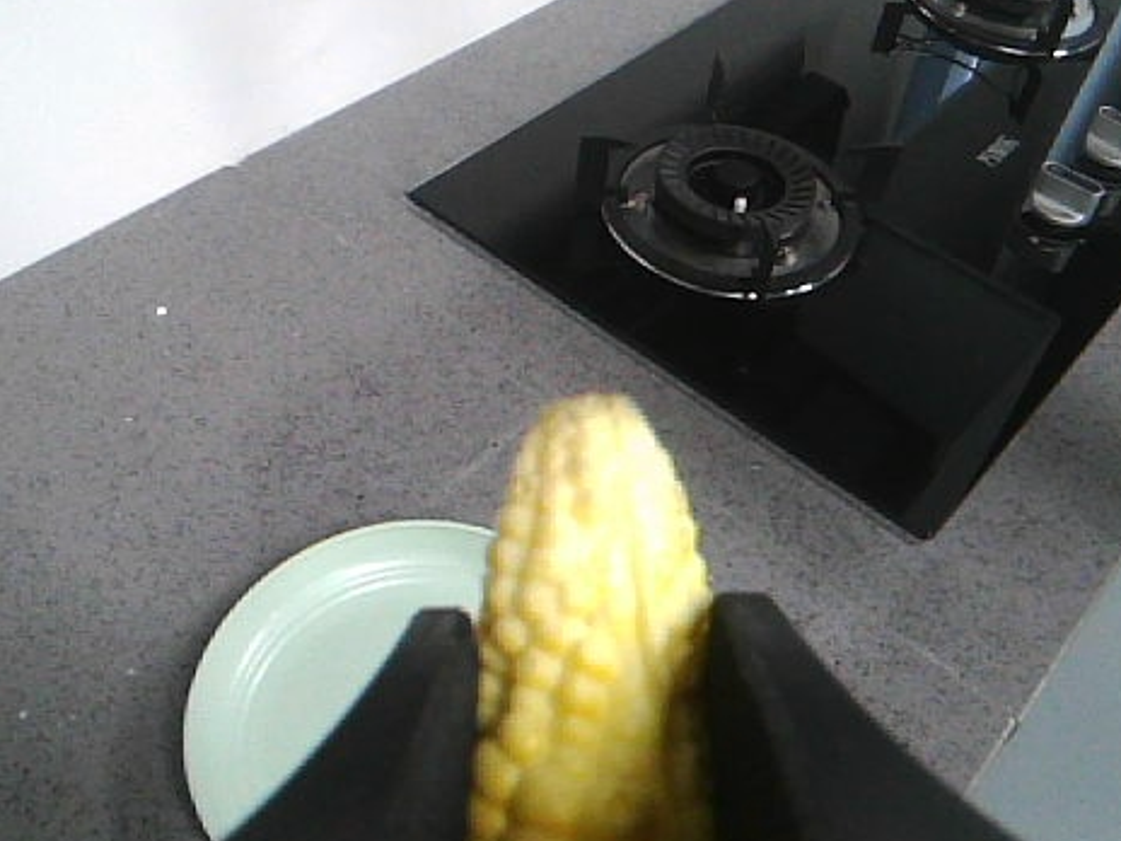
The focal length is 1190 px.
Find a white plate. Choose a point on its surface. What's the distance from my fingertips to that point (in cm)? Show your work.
Where the fingertips would meet: pixel (594, 680), depth ≈ 12.0 cm
White plate: pixel (303, 644), depth ≈ 55.2 cm
Ahead = object depth − fingertip depth = 55.2 − 12.0 = 43.2 cm
Right of the fingertips ≈ -13.4 cm
Down from the fingertips ≈ 9.1 cm
Distance = √(ahead² + right² + down²) = √(43.2² + (-13.4)² + 9.1²) = 46.1 cm
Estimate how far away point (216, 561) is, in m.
0.587
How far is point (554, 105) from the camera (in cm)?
86.8
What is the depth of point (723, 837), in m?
0.110
